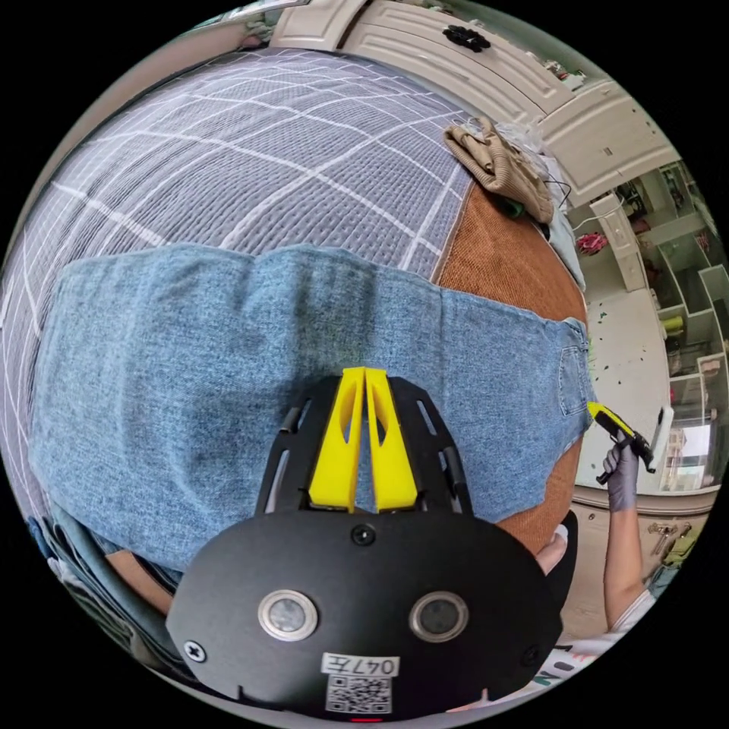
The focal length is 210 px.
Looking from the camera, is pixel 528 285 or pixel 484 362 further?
pixel 528 285

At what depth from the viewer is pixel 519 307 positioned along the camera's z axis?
25.97 inches

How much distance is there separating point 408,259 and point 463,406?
1.281ft

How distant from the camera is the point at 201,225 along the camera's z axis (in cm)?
32.2

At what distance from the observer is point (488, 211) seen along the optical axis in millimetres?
704

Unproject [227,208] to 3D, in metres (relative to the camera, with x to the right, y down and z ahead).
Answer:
(-0.329, -0.377, 0.346)

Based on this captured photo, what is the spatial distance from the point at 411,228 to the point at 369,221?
0.438 ft

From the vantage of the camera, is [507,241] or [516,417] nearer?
[516,417]

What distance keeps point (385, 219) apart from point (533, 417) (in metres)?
0.768

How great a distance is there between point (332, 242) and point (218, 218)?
0.922 feet

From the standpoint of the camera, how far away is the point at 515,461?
1.749 ft

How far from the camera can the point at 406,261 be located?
497 millimetres

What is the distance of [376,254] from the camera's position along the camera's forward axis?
1.514ft

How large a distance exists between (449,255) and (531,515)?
95.0 cm

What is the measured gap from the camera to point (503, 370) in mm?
534

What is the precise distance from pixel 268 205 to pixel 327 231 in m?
0.164

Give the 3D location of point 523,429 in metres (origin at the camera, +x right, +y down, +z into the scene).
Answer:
(0.493, 0.188, 0.558)

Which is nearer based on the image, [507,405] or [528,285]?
[507,405]

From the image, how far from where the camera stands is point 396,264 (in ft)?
1.573

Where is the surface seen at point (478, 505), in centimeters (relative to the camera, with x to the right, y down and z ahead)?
(28.8, 35.4, 45.1)

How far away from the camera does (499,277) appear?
0.643m
